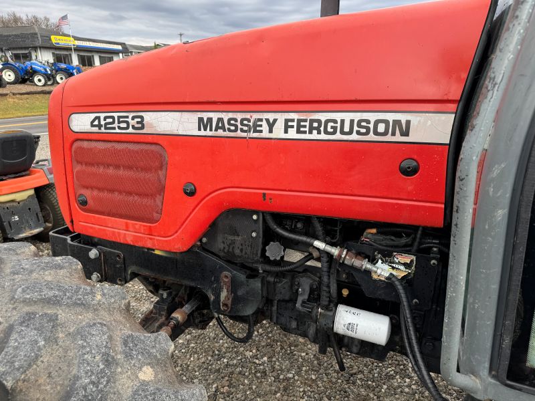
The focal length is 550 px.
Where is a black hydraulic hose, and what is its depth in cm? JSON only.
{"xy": [324, 265], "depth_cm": 194.8}
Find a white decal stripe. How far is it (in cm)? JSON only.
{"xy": [280, 125], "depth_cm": 182.3}
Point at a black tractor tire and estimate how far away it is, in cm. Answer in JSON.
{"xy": [49, 210], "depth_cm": 410.7}
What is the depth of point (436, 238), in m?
1.847
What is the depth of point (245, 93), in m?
1.848
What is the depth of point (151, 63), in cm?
201.6
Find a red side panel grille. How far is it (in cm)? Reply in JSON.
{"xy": [120, 178], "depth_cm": 218.9}
